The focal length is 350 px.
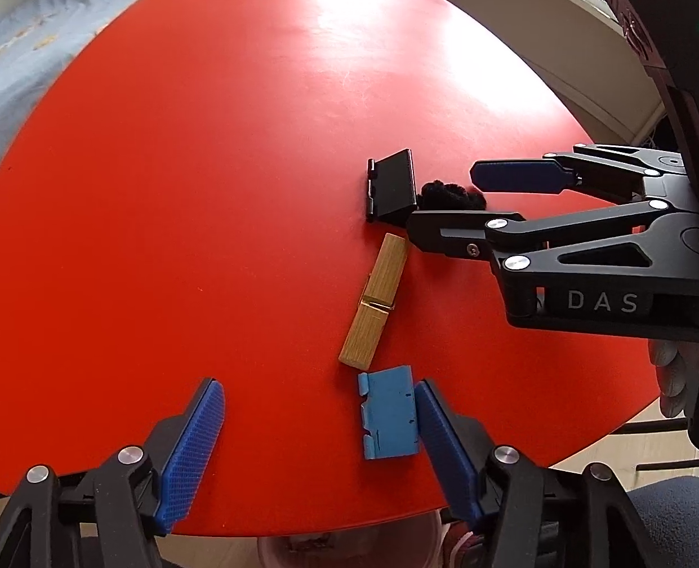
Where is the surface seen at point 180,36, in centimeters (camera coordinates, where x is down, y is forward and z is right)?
(-25.2, 25.1, -16.1)

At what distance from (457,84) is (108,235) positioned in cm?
28.4

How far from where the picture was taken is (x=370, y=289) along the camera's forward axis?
0.456 feet

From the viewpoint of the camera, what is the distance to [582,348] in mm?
152

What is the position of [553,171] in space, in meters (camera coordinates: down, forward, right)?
(-0.057, 0.147, 0.104)

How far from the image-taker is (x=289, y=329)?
0.439 feet

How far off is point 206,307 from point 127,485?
0.085 meters

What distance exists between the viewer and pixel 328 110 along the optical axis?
205 millimetres

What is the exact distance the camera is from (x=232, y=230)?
0.497ft

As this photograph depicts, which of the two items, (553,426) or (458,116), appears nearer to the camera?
(553,426)

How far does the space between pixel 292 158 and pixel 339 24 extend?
9.24 inches

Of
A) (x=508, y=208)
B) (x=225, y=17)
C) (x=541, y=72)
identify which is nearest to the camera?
(x=508, y=208)

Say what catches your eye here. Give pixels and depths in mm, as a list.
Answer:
- wooden clip [375,302]: 138 mm
- red table [203,145]: 176 mm

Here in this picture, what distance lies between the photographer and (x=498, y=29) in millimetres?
1373

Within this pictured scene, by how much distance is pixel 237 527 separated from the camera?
0.095 metres

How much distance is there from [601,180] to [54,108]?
0.387 m

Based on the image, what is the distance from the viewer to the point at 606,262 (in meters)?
0.079

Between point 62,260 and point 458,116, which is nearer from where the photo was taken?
point 62,260
